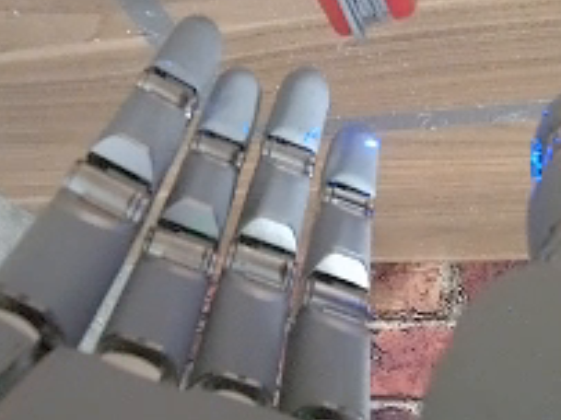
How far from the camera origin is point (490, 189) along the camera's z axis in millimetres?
411

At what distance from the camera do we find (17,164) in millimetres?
429

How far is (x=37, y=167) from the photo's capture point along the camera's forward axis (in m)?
0.430

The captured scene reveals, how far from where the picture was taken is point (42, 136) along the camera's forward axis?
38.8 centimetres

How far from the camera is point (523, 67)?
29.0 cm

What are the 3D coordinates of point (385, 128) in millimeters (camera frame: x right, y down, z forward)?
(59, -42, 348)

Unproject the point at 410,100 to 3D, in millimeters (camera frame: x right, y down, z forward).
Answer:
(67, -51, 321)

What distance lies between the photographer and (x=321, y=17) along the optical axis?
0.269m

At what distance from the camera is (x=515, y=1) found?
0.823 feet

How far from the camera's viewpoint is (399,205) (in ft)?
1.472

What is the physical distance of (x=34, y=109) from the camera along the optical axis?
0.358 m

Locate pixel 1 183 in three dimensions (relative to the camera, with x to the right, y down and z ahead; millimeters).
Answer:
(-208, -17, 463)
